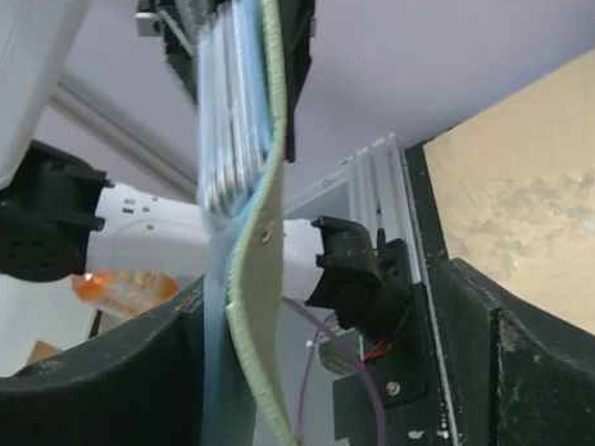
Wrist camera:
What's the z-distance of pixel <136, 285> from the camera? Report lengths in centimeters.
Around 85.2 cm.
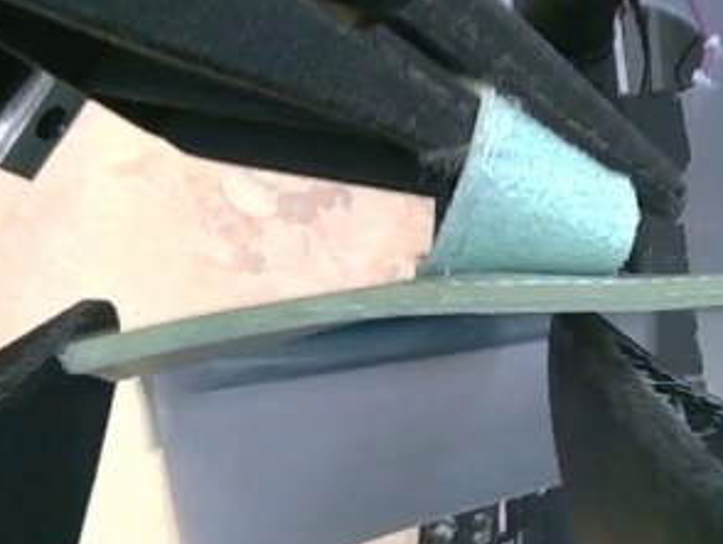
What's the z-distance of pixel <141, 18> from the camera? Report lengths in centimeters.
Around 9.0 cm.
